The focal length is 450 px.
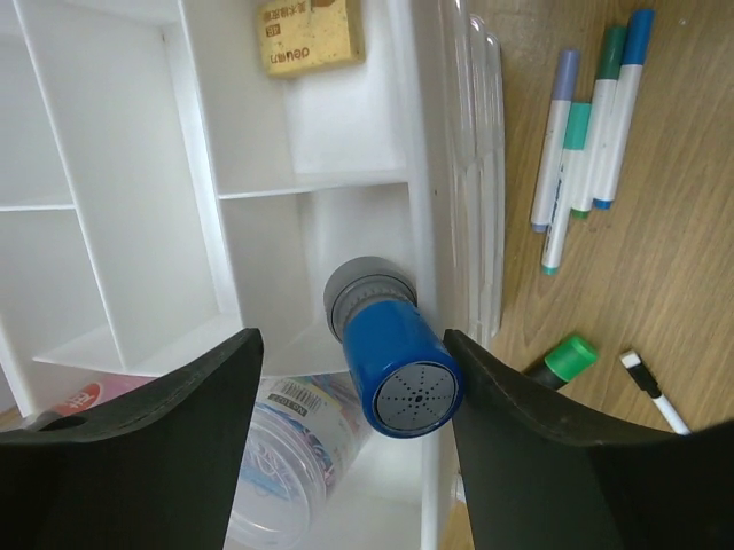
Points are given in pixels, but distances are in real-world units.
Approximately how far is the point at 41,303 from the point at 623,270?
356 millimetres

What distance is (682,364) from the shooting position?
13.27 inches

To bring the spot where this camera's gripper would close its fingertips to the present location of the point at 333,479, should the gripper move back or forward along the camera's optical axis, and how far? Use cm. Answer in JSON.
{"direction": "forward", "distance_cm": 2.0}

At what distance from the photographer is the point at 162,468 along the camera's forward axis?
78 mm

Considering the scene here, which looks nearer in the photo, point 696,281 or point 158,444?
point 158,444

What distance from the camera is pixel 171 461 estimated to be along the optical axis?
0.267ft

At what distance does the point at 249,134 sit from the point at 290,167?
0.023 m

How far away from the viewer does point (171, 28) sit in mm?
168

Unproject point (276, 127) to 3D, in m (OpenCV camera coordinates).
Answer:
(-0.033, -0.054, 0.159)

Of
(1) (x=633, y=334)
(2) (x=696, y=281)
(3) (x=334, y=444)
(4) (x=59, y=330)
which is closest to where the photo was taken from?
(3) (x=334, y=444)

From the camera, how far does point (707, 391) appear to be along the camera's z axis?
337mm

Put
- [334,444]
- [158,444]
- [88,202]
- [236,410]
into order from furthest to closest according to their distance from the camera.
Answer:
[334,444]
[88,202]
[236,410]
[158,444]

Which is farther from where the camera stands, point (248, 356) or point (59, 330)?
point (59, 330)

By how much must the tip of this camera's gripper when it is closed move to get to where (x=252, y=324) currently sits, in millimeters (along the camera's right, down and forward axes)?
(-33, -4, 4)

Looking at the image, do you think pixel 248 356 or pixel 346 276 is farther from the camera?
pixel 346 276

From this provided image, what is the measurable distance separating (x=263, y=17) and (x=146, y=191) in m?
0.076

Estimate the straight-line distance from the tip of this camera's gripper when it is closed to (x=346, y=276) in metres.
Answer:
0.022

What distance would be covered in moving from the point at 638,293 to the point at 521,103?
0.165m

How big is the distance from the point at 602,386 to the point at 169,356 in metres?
0.335

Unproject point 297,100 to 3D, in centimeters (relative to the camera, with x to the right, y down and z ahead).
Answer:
(-2.6, -6.5, 16.0)

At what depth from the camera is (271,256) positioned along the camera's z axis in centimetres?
16.1

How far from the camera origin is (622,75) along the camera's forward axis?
0.285m

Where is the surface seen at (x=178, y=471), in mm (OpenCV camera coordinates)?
(-37, 36, 85)

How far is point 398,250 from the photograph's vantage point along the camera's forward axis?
6.53 inches

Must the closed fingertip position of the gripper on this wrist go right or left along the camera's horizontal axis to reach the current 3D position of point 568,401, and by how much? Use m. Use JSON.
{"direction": "right", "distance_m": 0.044}

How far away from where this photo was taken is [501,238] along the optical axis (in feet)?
1.121

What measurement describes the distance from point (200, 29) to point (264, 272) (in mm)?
76
